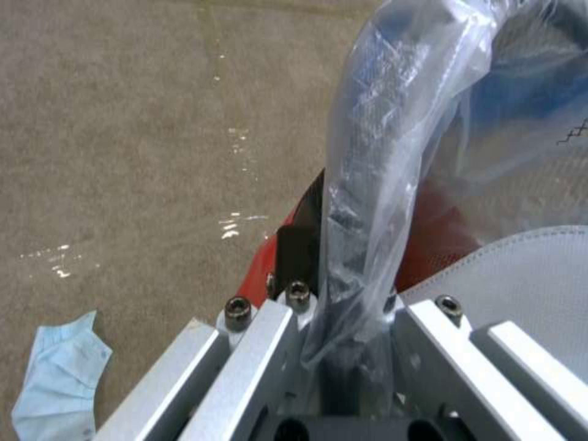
**In this picture, how far from the camera is pixel (x=195, y=30), in m? Answer in JSON.**
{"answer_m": 0.804}

**I need to know: is pixel (x=195, y=122) nearer the camera than pixel (x=277, y=102) is? Answer in JSON.**
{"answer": true}

**Could you estimate how far pixel (x=125, y=79) is from the camera, in m? Answer in JSON.**
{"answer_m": 0.655}

